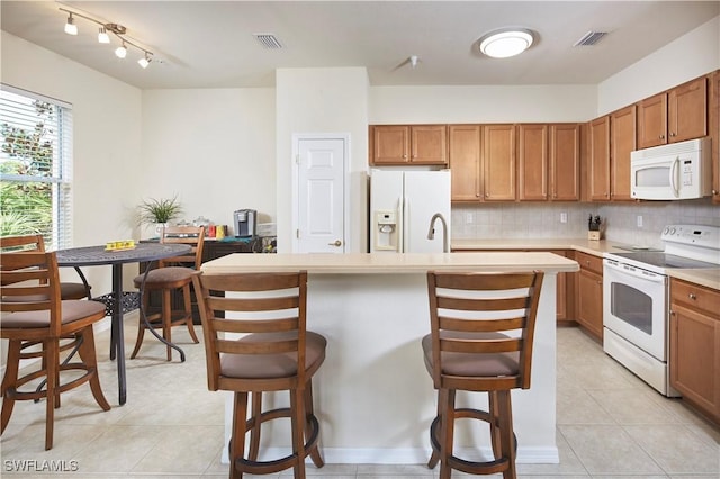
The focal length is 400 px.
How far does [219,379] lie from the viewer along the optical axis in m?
1.51

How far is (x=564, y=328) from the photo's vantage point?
4.25 metres

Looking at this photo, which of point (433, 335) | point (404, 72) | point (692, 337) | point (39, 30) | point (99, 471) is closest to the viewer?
point (433, 335)

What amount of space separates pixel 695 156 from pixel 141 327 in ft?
14.6

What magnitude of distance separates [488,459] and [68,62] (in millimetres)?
4709

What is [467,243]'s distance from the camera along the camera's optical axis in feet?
14.4

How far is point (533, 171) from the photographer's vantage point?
4422mm

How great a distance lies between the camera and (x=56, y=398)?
261 centimetres

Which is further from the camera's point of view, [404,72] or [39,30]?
[404,72]

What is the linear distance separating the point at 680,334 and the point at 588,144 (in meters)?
2.50

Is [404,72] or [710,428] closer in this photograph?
[710,428]

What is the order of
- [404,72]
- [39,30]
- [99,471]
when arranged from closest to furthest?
[99,471] → [39,30] → [404,72]

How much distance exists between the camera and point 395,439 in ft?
6.56

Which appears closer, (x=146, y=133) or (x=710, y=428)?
(x=710, y=428)

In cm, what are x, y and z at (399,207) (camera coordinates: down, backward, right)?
(-31, -388, 39)

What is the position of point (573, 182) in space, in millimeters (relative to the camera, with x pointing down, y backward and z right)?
(-627, -4414, 2353)

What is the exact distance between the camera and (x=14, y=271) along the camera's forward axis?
2.30 m

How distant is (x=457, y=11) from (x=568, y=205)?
2.84 metres

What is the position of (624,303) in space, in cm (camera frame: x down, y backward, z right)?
(50, -316, 209)

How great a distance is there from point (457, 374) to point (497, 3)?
8.20ft

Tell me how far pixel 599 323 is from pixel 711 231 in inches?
46.9

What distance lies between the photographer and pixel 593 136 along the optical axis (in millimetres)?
4277

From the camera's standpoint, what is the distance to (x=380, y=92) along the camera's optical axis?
461cm
